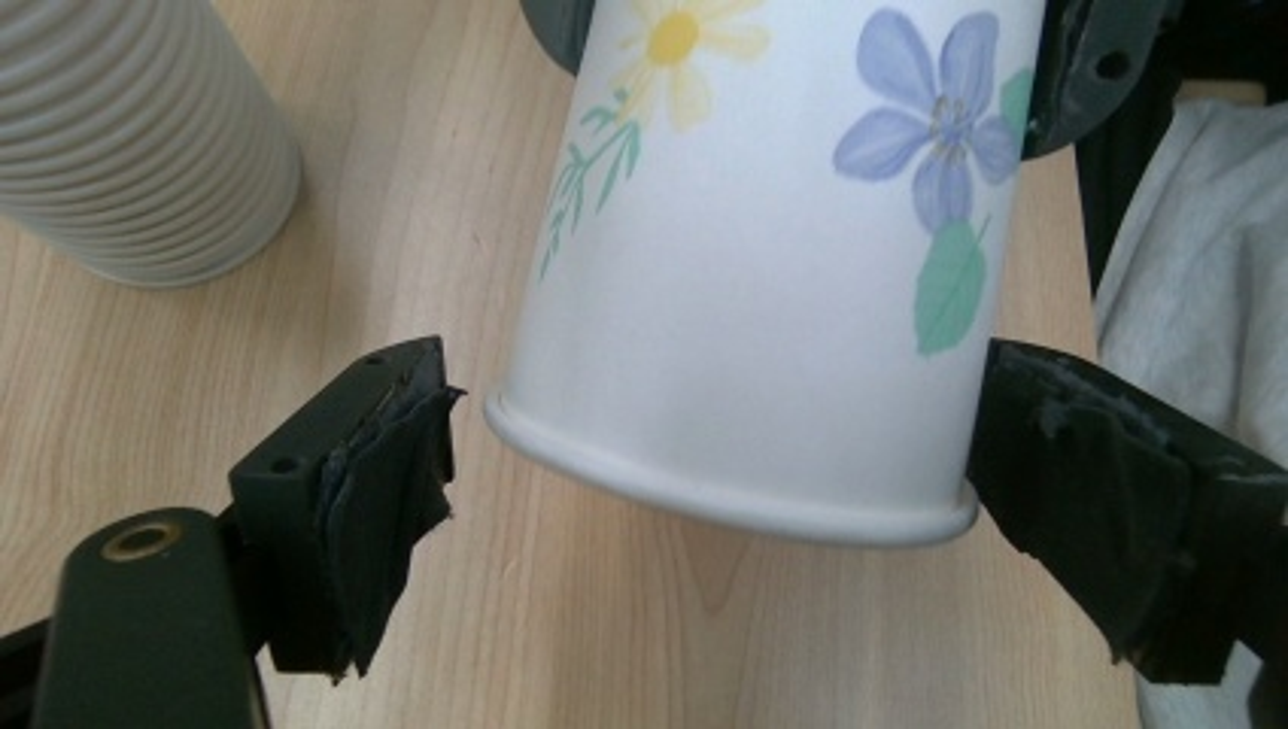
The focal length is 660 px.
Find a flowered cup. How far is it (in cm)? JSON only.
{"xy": [739, 384], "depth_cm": 6.4}
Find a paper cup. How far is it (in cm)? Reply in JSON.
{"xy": [150, 156], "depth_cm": 14.8}
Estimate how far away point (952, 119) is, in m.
0.066
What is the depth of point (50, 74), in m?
0.122
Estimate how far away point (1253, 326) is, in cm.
21.8
